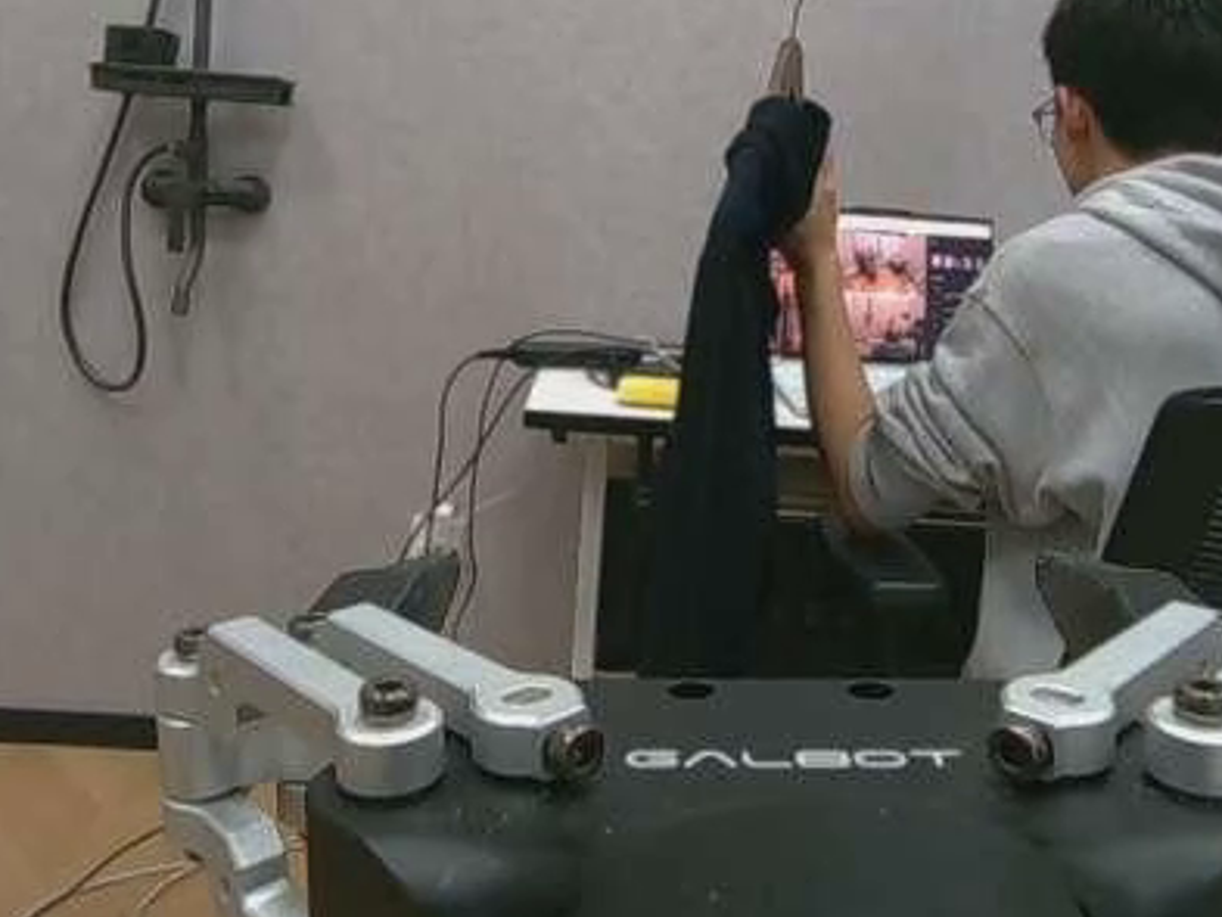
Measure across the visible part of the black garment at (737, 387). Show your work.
Physical size ≈ 7.6 cm
Opposite edges: (681, 380), (773, 393)
Size in pixels = √((773 − 681)² + (393 − 380)²) = 93 px
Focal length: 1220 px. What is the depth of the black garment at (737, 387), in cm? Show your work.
Distance = focal length × physical size ÷ size in pixels = 1220 × 7.6 ÷ 93 = 99.7 cm
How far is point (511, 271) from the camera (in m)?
1.945
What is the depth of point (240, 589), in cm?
198.3
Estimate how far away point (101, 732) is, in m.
1.999
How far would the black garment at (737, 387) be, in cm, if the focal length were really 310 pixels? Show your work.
Distance = focal length × physical size ÷ size in pixels = 310 × 7.6 ÷ 93 = 25.3 cm
